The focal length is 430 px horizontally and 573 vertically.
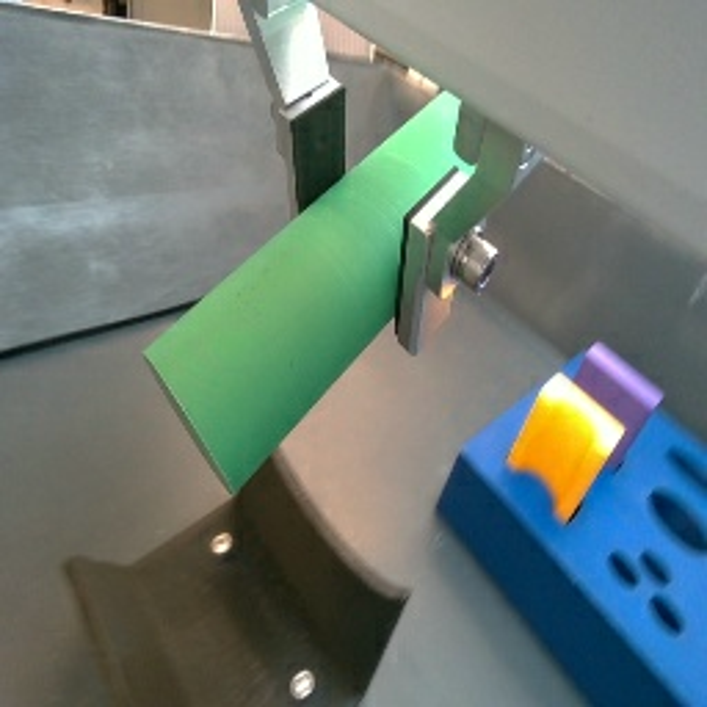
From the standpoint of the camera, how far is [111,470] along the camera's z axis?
0.917 feet

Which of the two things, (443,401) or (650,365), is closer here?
(443,401)

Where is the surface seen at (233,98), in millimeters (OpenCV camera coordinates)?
(-121, -207, 464)

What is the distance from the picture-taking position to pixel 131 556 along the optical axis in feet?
0.82

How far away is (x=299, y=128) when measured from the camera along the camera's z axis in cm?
13.6

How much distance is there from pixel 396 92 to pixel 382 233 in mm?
580

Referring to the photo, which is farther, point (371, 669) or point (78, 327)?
point (78, 327)

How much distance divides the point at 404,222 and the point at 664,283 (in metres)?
0.48

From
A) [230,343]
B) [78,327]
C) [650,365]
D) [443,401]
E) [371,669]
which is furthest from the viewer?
[650,365]

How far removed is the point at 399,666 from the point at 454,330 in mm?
319

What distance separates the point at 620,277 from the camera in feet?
1.60

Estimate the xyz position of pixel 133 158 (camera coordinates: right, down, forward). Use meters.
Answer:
(-0.191, -0.132, 0.386)

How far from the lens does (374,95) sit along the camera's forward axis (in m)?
0.62

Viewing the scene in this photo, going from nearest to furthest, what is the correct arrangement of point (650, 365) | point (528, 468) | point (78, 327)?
1. point (528, 468)
2. point (78, 327)
3. point (650, 365)

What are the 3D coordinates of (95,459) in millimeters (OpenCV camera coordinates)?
(-165, 53, 281)

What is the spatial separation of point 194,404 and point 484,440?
25.3cm

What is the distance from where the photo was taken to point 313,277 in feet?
0.40

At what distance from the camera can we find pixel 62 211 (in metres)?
0.34

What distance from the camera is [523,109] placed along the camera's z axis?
7.0 cm

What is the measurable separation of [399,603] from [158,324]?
11.29 inches

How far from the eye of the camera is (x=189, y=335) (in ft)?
0.38

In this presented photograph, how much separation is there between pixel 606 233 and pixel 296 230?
1.594 ft
